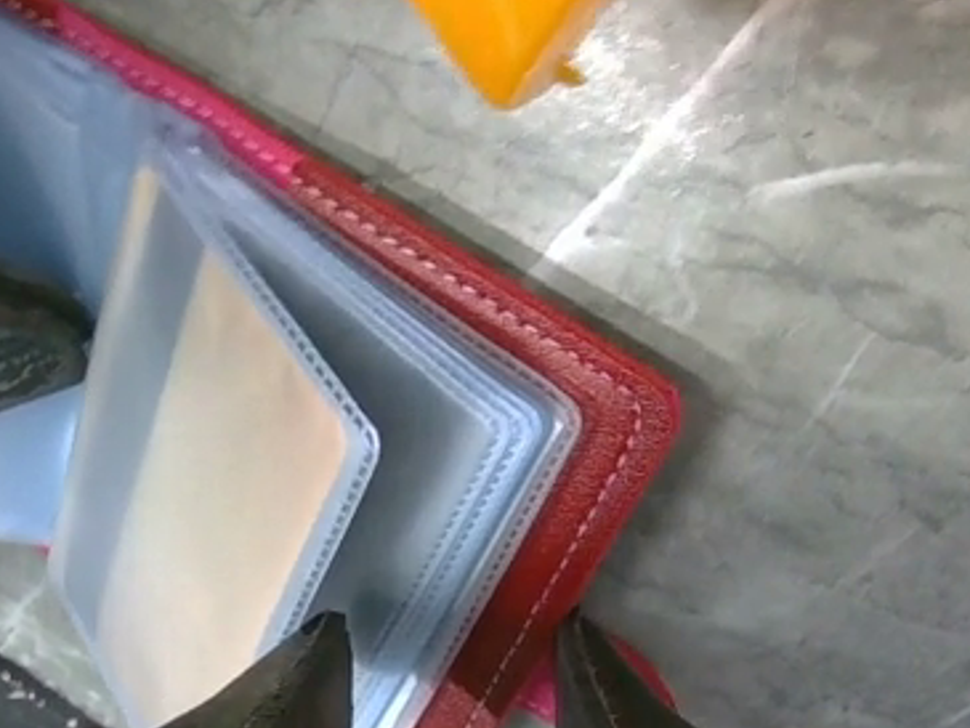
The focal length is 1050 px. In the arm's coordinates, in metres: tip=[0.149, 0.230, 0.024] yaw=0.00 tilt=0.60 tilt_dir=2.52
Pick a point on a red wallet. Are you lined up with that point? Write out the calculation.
Red wallet: pixel (631, 405)
Going straight down, the gripper lands at: (459, 633)
Error right in the picture: about 0.021 m
Error up in the picture: about 0.038 m
Picture right, in the arm's axes = (cos(yaw), sin(yaw)) = (cos(0.00), sin(0.00)) = (1.000, 0.000)
Picture up, in the arm's axes = (-sin(yaw), cos(yaw)) = (0.000, 1.000)
Move = error right * picture right + error up * picture up = 0.021 * (1.000, 0.000) + 0.038 * (0.000, 1.000) = (0.021, 0.038) m
New position = tip + move = (0.149, 0.230) + (0.021, 0.038) = (0.170, 0.268) m
Length of the move = sqrt(0.021^2 + 0.038^2) = 0.043 m
Lined up (within 0.02 m)? 0.043 >= 0.02, so no
